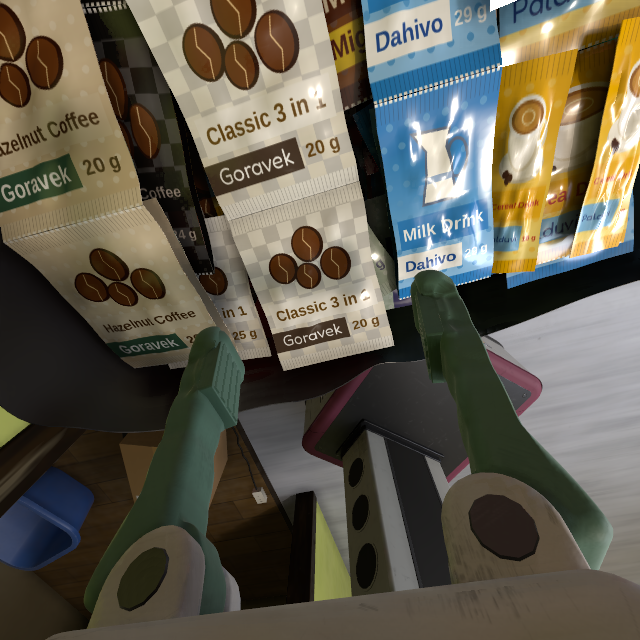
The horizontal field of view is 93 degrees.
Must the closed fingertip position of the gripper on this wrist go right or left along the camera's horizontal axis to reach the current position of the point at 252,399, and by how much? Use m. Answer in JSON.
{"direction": "left", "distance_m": 0.043}

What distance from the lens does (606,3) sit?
12.6 centimetres

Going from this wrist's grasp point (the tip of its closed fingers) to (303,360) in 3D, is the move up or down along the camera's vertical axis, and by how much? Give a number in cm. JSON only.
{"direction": "down", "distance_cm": 2.3}

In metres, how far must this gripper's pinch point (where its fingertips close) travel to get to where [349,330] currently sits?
0.055

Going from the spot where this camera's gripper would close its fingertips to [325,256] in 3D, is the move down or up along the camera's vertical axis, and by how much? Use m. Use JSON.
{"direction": "up", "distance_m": 0.040}

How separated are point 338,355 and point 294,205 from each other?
9.6 centimetres

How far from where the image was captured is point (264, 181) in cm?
15.4

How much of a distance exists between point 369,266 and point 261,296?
0.067 m

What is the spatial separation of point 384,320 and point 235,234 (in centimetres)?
10.1

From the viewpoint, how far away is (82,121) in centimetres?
12.8

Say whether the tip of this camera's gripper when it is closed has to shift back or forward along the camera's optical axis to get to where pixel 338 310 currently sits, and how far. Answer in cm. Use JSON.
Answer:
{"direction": "forward", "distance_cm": 4.7}

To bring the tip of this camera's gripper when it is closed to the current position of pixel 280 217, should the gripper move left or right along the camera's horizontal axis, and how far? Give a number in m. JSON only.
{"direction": "left", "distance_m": 0.022}

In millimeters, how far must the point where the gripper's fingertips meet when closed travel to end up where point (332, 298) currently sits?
48

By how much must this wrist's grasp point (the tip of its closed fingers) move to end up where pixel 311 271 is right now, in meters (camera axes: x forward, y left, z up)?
(0.037, 0.005, 0.032)

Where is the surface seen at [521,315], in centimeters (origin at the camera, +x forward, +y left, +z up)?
(20.9, -14.1, 0.3)

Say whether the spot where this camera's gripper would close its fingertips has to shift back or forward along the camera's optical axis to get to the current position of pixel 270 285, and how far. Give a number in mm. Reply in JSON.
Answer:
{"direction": "forward", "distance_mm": 42}

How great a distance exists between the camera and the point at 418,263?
16.7 centimetres

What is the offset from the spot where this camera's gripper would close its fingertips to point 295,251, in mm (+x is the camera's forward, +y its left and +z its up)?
(33, 14, 42)

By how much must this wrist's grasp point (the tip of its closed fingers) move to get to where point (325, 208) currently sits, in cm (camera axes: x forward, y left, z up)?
(2.6, -0.2, 6.4)

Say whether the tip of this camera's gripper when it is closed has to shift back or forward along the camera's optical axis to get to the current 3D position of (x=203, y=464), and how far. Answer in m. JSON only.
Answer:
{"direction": "back", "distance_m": 0.047}
